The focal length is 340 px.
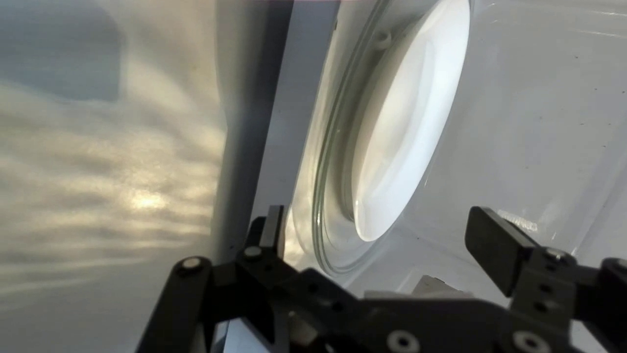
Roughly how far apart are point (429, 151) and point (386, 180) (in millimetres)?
76

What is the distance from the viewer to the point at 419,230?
41.9 cm

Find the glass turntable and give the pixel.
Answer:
(336,195)

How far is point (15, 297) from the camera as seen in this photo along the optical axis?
0.130 meters

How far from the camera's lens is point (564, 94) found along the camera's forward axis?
0.336m

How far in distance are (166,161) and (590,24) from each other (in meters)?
0.385

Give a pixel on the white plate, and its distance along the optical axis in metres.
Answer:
(411,123), 0.294 metres

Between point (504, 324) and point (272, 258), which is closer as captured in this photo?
point (504, 324)

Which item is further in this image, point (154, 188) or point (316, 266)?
point (316, 266)

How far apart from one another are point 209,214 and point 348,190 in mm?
92

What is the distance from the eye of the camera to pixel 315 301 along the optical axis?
0.281 ft

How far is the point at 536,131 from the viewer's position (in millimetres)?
354

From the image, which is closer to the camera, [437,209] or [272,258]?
[272,258]

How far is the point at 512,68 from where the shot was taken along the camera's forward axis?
1.163ft

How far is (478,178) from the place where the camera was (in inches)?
15.45

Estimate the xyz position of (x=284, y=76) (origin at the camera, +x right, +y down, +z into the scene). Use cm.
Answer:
(-1.3, -5.4, 18.2)

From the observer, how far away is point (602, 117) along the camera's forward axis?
32.2cm

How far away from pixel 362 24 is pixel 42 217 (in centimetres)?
16.7

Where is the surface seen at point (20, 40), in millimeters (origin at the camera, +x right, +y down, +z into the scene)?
(-89, -42, 103)
